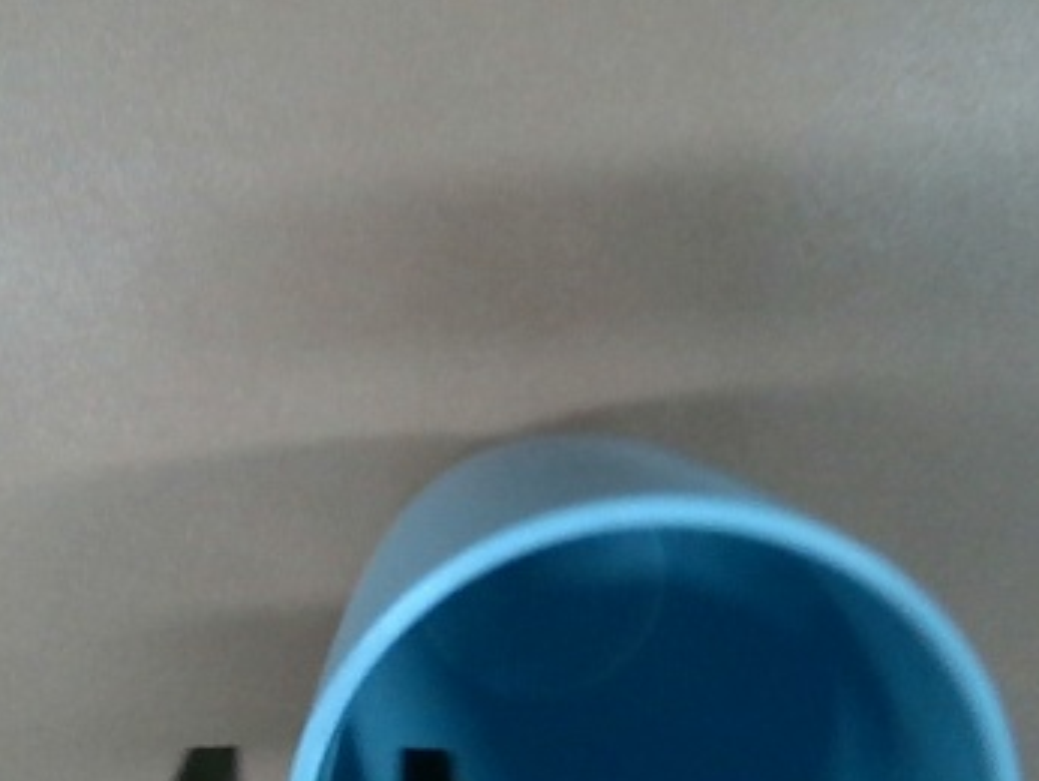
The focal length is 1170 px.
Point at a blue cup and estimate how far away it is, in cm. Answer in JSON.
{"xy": [698, 704], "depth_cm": 19.6}
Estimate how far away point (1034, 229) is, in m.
0.216
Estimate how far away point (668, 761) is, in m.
0.189
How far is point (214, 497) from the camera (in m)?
0.220
